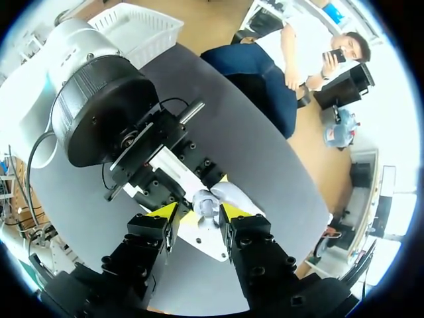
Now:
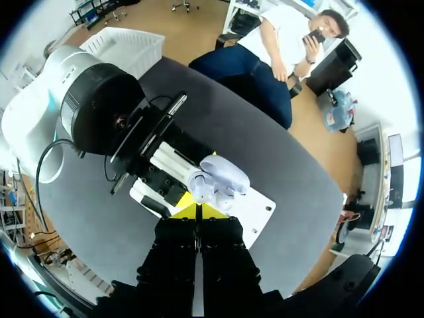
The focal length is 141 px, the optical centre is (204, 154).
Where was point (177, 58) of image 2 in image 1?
[190, 46]
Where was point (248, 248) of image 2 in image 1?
hidden
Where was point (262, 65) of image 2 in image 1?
[275, 69]
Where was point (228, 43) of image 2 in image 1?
[245, 40]
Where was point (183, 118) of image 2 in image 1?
hidden
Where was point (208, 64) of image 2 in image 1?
[221, 58]
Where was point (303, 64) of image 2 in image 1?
[317, 77]
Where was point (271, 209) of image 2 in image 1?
hidden
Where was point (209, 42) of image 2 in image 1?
[226, 35]
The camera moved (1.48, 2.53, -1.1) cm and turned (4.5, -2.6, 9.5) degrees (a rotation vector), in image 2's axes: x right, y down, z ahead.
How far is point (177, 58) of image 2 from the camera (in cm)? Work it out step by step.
Same point in image 1: (190, 46)
Lens distortion: too large to triangulate
Estimated depth ≈ 122.9 cm
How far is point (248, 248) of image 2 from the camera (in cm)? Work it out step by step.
Same point in image 1: hidden, so can't triangulate
Estimated depth ≈ 26.5 cm
